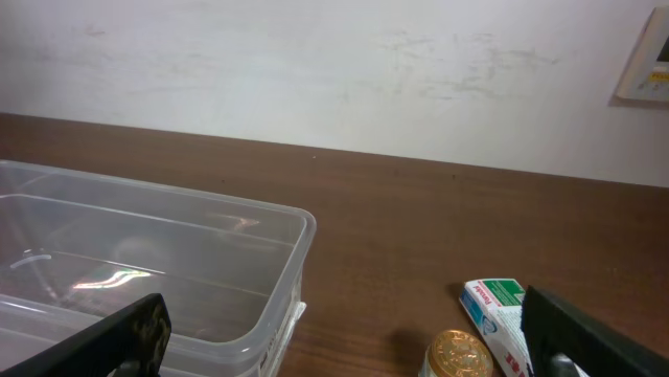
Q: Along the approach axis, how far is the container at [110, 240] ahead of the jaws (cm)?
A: About 20.7 centimetres.
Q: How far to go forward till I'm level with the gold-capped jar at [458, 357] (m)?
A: That'd be 0.083 metres.
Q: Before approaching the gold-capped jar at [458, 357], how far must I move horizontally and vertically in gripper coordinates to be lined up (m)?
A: It's 0.082 metres to the right and 0.121 metres down.
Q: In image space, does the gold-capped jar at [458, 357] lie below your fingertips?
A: Yes.
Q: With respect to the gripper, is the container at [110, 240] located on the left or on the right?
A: Should be left.
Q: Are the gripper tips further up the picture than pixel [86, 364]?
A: Yes.
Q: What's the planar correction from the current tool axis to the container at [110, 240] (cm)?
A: The sideways and vertical offset from the gripper's axis to the container at [110, 240] is 21.9 centimetres to the left and 11.4 centimetres down.
